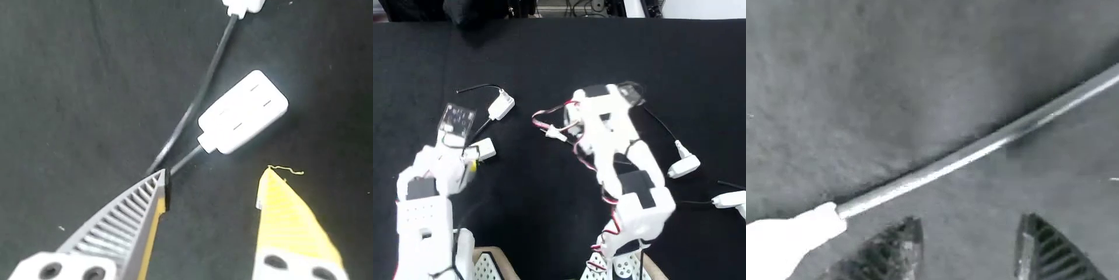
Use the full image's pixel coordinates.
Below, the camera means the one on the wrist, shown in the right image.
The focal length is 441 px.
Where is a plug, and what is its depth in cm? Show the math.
Position in the image: (767, 254)
Edges: (747, 225), (791, 274)
Apparent span = √((791 - 747)² + (274 - 225)²) = 66 px
Actual span ≈ 2.3 cm
Depth = focal length · actual span / apparent span = 441 · 2.3 / 66 = 15.4 cm
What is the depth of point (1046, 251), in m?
0.112
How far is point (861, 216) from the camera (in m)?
0.157
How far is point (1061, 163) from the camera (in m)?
0.149
